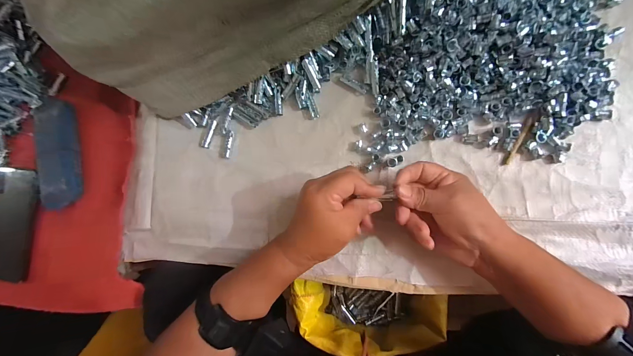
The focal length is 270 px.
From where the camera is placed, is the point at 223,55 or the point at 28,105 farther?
the point at 28,105

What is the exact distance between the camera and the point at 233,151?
37.2cm

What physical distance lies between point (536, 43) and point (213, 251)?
45.4 centimetres

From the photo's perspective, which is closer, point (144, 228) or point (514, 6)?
point (514, 6)

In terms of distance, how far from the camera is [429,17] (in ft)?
0.958

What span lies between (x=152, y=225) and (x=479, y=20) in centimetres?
47.9

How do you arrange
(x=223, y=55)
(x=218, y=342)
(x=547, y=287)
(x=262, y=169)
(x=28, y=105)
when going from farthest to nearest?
(x=28, y=105) > (x=262, y=169) > (x=223, y=55) > (x=218, y=342) > (x=547, y=287)

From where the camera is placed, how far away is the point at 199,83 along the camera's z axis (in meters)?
0.339

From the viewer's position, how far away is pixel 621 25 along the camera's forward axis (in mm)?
298

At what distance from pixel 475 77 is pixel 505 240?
0.596 ft

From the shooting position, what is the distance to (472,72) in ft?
1.017

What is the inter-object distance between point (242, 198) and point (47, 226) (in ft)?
1.014

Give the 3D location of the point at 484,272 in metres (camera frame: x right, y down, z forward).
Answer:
(0.167, 0.094, 0.269)

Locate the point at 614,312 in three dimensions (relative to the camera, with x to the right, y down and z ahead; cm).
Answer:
(25.4, 11.5, 23.1)

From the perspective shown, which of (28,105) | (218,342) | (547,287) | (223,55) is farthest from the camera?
(28,105)

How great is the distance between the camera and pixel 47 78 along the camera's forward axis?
1.343ft

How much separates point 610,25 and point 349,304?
0.527m

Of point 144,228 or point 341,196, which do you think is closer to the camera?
point 341,196

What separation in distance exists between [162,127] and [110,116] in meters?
0.102

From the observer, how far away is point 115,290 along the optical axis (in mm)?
371

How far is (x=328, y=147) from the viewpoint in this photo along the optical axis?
353 mm

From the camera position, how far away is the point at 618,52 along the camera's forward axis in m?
0.296

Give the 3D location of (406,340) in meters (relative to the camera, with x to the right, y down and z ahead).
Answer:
(0.136, 0.245, 0.408)
